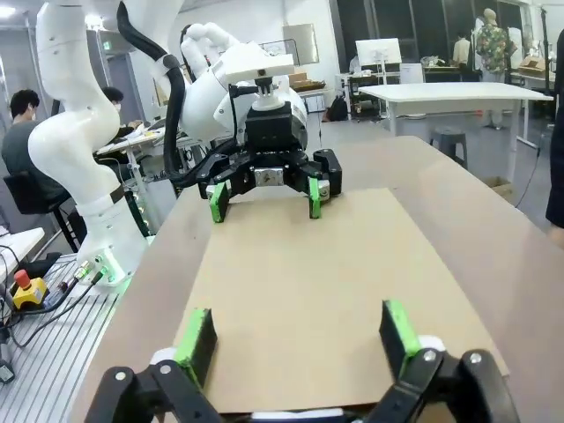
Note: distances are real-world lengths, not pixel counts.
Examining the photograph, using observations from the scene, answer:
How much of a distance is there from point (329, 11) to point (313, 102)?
5.744 ft

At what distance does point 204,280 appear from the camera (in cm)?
19.1

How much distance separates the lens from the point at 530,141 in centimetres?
285.4

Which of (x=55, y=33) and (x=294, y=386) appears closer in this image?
(x=294, y=386)

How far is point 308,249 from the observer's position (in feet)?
0.801

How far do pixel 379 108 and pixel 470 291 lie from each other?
4.224m

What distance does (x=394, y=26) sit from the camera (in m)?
4.821

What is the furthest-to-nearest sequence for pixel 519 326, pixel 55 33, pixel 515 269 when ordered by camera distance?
pixel 55 33, pixel 515 269, pixel 519 326

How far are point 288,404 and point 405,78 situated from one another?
480.8 centimetres

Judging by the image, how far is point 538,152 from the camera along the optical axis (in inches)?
101.41

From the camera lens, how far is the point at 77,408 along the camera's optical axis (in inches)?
9.14

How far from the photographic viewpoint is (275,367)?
129 mm

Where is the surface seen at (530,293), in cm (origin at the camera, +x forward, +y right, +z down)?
(26.4, 26.9, 8.0)

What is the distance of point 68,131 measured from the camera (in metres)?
0.480

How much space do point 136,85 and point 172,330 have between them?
20.157 feet

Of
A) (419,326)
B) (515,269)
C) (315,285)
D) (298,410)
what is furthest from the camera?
(515,269)

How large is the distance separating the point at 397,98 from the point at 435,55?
510.7 cm

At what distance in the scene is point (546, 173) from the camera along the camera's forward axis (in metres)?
2.192

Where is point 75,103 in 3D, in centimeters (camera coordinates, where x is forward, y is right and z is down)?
(51.9, -41.7, -23.3)

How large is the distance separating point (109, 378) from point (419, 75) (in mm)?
4925

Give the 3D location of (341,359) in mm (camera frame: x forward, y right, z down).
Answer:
(132, 27, 63)

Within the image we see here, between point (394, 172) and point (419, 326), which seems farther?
point (394, 172)

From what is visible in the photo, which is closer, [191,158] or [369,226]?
[369,226]
